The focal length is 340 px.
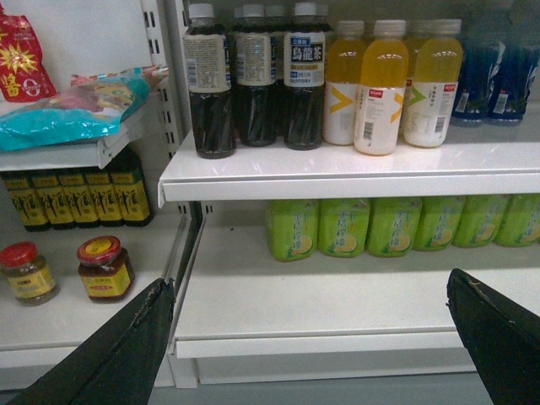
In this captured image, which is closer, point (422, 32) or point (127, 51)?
point (422, 32)

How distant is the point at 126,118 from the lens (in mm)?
530

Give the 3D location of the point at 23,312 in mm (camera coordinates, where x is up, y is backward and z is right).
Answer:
(-191, -617, -461)

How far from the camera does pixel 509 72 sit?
628 mm

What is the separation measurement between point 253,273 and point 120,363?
63.1 cm

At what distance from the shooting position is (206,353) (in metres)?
0.57

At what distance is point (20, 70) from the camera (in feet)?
2.15

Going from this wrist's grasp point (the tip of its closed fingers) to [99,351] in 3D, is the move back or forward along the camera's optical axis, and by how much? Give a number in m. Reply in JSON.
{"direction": "back", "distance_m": 0.030}

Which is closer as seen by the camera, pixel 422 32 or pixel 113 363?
pixel 113 363

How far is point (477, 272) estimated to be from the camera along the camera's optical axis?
2.245 ft

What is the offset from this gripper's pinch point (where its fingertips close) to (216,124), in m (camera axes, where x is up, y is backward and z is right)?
(0.149, -0.411, -0.098)

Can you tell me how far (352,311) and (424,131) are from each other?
13.09 inches

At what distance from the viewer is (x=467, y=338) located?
0.09 metres

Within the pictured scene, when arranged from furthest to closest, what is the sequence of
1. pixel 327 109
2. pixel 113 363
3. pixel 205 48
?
pixel 327 109 > pixel 205 48 > pixel 113 363

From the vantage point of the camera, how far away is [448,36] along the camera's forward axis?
494mm

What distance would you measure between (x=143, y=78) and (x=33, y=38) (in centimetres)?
22.8

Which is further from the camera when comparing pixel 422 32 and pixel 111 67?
pixel 111 67

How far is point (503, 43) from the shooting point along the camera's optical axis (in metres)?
0.60

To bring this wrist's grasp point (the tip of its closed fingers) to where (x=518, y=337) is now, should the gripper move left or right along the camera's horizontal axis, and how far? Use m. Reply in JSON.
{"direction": "right", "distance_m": 0.045}

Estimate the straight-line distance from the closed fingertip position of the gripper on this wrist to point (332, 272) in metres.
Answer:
0.61

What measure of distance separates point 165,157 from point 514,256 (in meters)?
0.83

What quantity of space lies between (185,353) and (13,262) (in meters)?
0.33

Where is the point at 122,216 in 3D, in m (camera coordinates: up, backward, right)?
(-0.020, -0.838, -0.377)

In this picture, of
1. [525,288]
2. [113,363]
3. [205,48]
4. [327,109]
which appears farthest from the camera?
[525,288]

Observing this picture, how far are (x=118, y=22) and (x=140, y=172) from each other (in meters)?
0.32

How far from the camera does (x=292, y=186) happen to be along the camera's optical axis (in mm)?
479

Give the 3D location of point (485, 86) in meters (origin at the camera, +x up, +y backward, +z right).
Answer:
(0.229, -0.631, 0.394)
